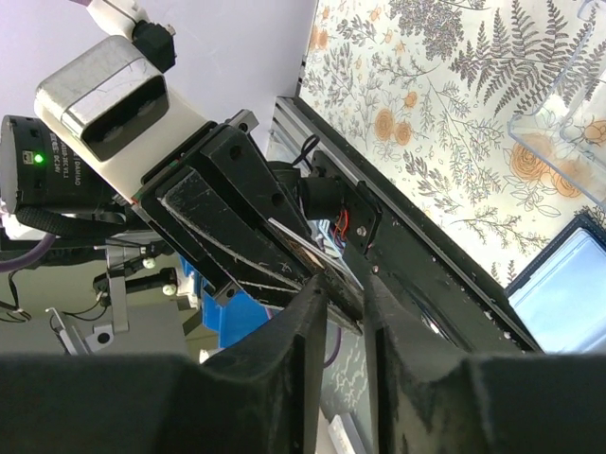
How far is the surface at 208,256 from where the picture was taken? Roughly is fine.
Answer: It's about 9 inches away.
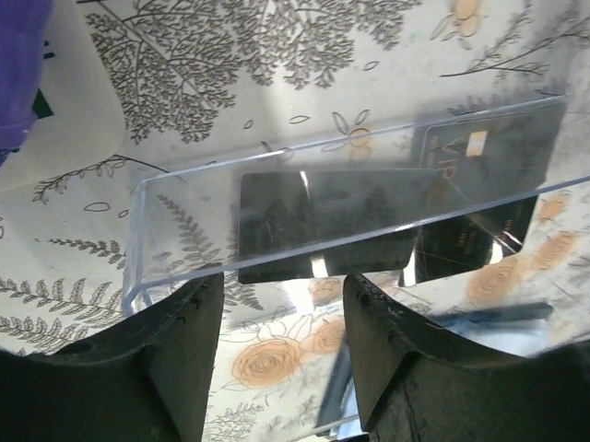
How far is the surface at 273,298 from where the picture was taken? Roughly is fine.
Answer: It's about 8 inches away.
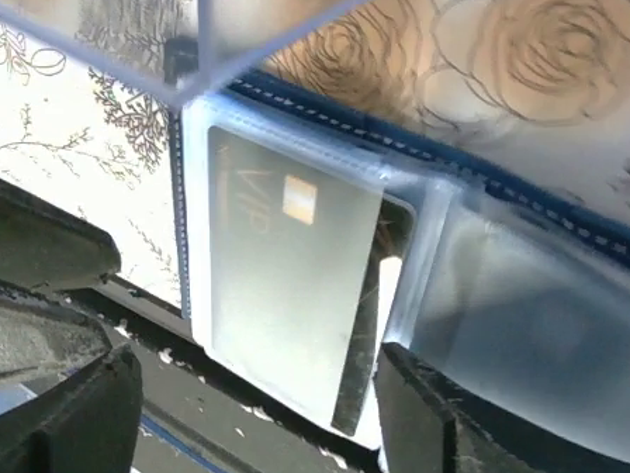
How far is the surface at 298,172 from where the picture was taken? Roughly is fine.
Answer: It's about 6 inches away.
